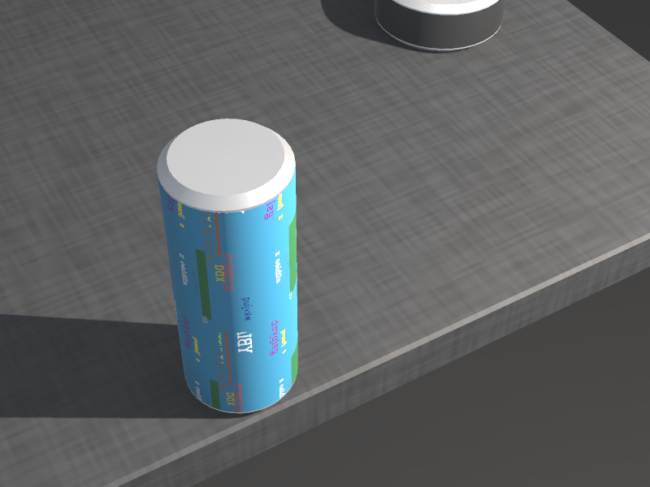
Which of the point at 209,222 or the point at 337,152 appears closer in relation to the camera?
the point at 209,222

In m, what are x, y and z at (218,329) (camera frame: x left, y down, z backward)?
(0.044, 0.036, -0.441)

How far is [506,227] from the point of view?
574 mm

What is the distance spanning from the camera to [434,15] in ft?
2.18

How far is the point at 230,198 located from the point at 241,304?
5.6 centimetres

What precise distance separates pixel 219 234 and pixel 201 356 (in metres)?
0.08

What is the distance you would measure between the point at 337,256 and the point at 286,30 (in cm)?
20.9

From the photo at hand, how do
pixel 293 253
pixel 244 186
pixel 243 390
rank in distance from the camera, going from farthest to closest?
pixel 243 390 → pixel 293 253 → pixel 244 186

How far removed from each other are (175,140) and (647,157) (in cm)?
31.7

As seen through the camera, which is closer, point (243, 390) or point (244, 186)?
point (244, 186)

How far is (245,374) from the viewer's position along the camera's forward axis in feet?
1.52

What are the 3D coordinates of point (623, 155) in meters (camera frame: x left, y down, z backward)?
(-0.172, -0.051, -0.617)

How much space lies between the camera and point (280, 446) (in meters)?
1.56

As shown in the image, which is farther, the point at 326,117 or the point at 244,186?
the point at 326,117

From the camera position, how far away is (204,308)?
43.4cm

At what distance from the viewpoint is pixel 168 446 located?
0.47 m

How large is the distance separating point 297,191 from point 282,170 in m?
0.19

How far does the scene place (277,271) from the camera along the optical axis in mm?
427

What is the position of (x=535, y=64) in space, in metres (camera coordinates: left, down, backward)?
(-0.134, -0.114, -0.678)

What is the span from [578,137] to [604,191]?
1.85 inches

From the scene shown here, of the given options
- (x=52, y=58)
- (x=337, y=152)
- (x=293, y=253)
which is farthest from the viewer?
(x=52, y=58)

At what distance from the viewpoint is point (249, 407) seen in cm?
47.9

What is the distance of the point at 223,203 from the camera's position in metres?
0.39
